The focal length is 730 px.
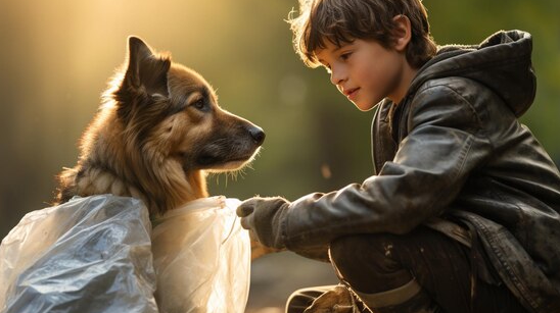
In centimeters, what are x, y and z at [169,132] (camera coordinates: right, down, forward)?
(-47, -10, 309)

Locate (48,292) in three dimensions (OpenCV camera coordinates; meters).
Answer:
(-0.75, 0.44, 2.36)

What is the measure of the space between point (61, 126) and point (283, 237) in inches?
278

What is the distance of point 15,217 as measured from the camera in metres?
8.95

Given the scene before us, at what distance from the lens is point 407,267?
247 centimetres

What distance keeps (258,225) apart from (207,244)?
33cm

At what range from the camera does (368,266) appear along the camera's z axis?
8.01 feet

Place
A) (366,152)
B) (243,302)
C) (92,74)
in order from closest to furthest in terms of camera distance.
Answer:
(243,302) → (92,74) → (366,152)

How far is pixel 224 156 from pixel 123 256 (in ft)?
2.84

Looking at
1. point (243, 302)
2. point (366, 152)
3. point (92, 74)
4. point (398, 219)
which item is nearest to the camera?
point (398, 219)

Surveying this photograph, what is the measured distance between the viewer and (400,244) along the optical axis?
2.44 metres

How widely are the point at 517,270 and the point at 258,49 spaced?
792cm

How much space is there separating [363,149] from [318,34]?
761 cm

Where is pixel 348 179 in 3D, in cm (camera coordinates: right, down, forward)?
(102, 35, 1074)

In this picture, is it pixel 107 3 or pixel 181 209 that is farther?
pixel 107 3

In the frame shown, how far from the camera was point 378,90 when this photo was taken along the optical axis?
2.85 meters

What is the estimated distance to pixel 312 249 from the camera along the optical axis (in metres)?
2.77

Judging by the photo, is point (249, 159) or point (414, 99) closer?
point (414, 99)

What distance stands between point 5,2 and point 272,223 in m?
6.58

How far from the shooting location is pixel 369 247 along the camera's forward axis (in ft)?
7.99

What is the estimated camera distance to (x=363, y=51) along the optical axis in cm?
281

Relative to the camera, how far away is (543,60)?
925 centimetres

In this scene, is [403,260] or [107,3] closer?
[403,260]
